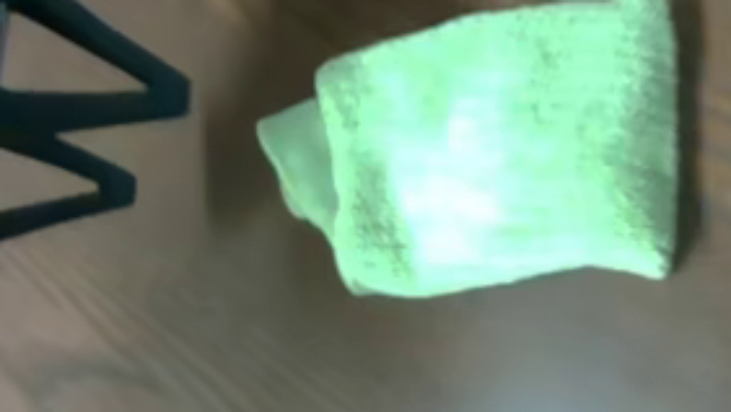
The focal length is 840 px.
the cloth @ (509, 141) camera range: 32.2cm
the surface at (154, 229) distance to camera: 46.4cm
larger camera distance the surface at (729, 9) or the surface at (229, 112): the surface at (229, 112)
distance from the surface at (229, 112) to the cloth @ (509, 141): 18.7cm
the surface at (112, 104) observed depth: 29.2cm
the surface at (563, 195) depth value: 31.0cm
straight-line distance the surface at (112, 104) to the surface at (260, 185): 14.8cm
